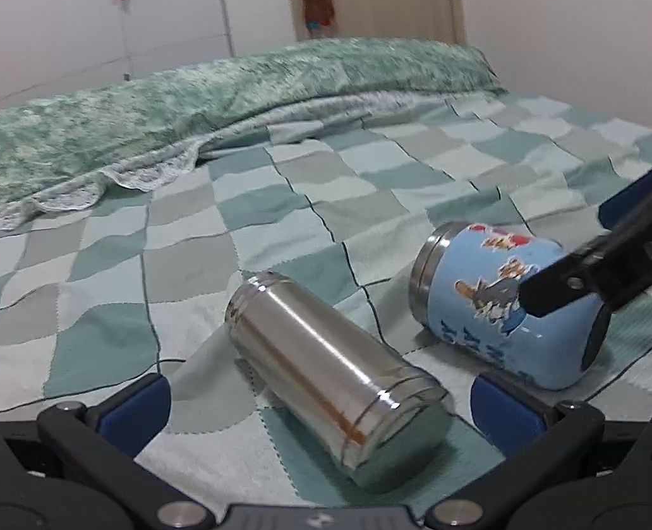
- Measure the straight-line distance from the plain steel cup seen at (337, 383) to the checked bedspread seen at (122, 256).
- 36.8 centimeters.
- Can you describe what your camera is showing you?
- Two cylindrical containers, one plain shiny metal and one light blue with a cartoon print, lie on their sides on a bed with a green, grey and white cover, with gripper parts at the edges of the view.
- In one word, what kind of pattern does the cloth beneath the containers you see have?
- Checked
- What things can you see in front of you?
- Metal container, blue cartoon container, bedspread, green folded bedding, gripper parts
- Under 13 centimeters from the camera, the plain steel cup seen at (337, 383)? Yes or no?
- No.
